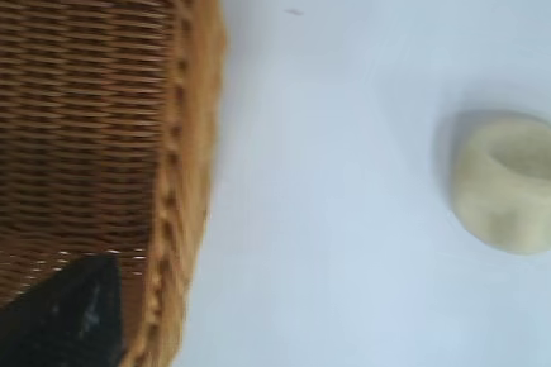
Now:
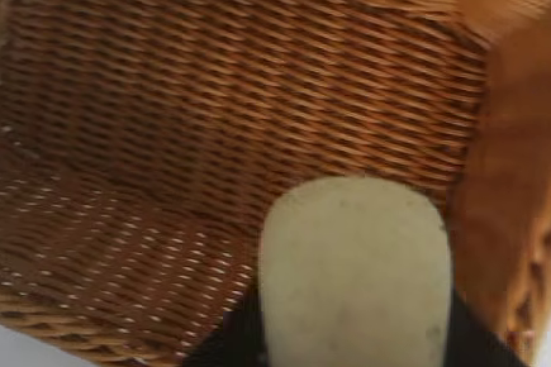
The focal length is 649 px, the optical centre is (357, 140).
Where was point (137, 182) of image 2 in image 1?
out of view
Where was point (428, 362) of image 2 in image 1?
moved
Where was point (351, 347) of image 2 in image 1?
out of view
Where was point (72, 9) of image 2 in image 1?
out of view
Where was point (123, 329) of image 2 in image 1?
out of view
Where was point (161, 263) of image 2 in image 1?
out of view
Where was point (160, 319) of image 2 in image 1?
out of view
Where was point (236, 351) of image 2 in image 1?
on the gripper
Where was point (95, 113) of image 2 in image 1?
out of view
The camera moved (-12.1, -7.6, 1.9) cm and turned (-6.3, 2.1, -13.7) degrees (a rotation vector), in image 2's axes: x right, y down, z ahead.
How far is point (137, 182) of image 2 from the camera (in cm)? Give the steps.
Match in image 1: out of view, so can't triangulate
Estimated depth: about 30.2 cm
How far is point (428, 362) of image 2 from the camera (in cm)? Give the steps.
Match in image 1: it moved, so can't triangulate
Estimated depth: about 8.4 cm
